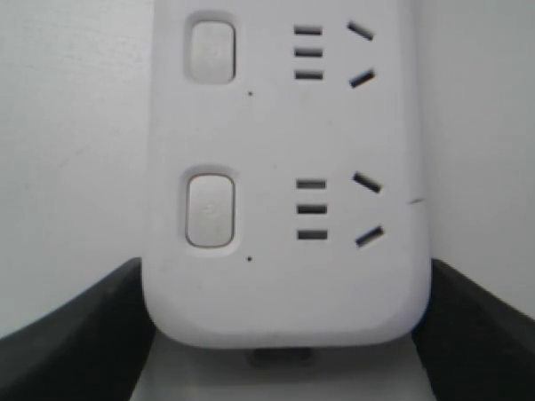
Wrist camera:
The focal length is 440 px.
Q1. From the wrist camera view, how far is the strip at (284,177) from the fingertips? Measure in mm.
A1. 40 mm

